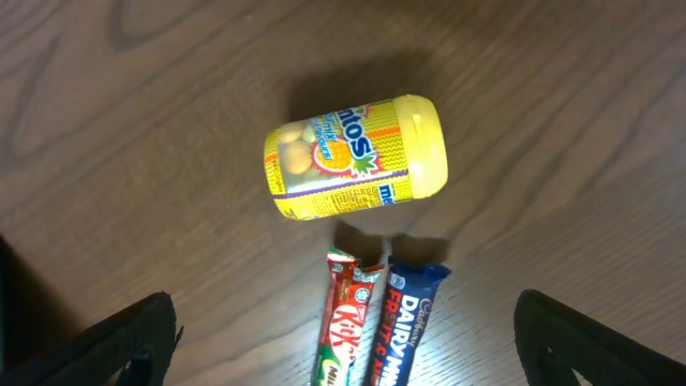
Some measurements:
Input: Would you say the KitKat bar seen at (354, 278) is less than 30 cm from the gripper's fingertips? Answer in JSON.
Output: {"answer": true}
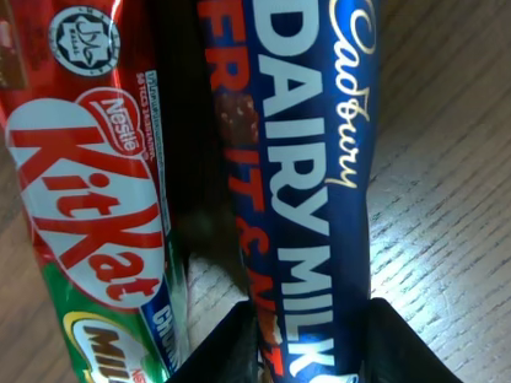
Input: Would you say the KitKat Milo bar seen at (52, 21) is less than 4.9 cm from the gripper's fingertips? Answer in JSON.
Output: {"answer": false}
